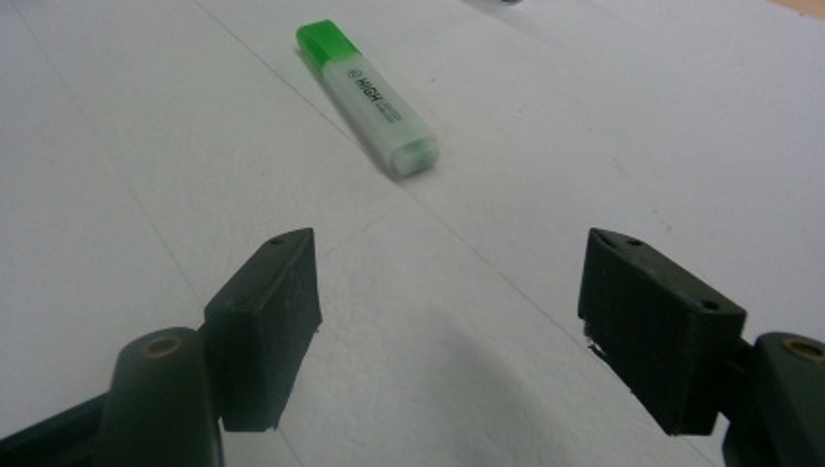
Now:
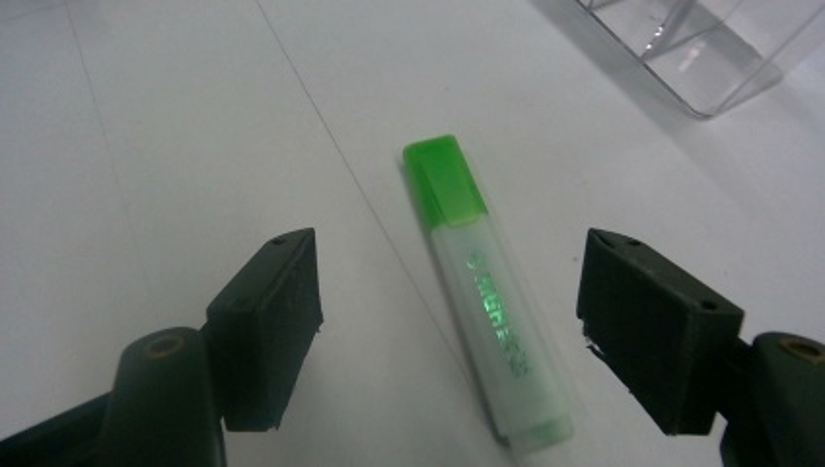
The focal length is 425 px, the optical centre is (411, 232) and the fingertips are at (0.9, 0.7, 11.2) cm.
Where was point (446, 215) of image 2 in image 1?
[331, 56]
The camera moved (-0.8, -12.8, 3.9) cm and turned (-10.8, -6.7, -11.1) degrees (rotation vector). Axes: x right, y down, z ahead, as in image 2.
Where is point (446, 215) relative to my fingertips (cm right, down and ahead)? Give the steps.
Same point in image 1: (331, 56)
Lens distortion: small
Corrected for the turn = (331, 56) rotated by (10.8, 6.7, 11.1) degrees = (422, -53)
Disparity in y = -53 - 215 = -268 px
Pixels from centre = -53 - 232 = -285 px
Depth = (focal length * move down - pixels from centre * move ahead) / disparity = (425 * (-12.8) - (-285) * 3.9) / (-268) = (-5440 - (-1111.5)) / (-268) = -4328.5 / (-268) = 16.2 cm
Right of the camera = (x - centre x) * depth / focal length = (446 - 411) * 16.2 / 425 = 1.3 cm
Down from the camera = (y - centre y) * depth / focal length = (215 - 232) * 16.2 / 425 = -0.6 cm
From the fingertips = (right, down, depth) - fingertips = (1.3, -0.6, 16.2) - (0.9, 0.7, 11.2) = (0.4, -1.3, 5.0) cm
Between the fingers? no
